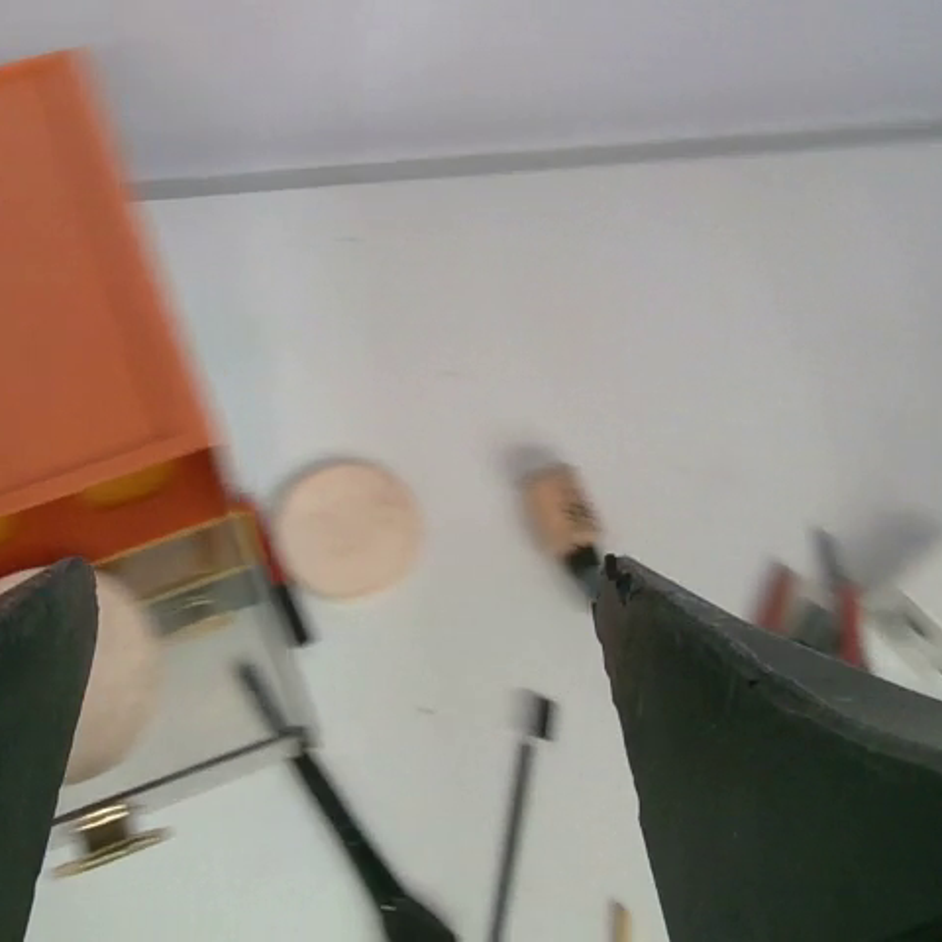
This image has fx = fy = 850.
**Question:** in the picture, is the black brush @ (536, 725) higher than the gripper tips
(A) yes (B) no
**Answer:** (B) no

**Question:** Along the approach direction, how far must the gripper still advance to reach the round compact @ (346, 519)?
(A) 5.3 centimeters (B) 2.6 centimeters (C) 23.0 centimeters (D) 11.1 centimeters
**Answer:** (C) 23.0 centimeters

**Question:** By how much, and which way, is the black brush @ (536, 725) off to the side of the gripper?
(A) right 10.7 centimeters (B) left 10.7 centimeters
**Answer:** (A) right 10.7 centimeters

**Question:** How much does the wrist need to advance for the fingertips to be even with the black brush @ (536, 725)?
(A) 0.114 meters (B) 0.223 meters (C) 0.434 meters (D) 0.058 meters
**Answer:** (A) 0.114 meters

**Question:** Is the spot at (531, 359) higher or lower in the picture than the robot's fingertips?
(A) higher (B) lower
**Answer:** (A) higher

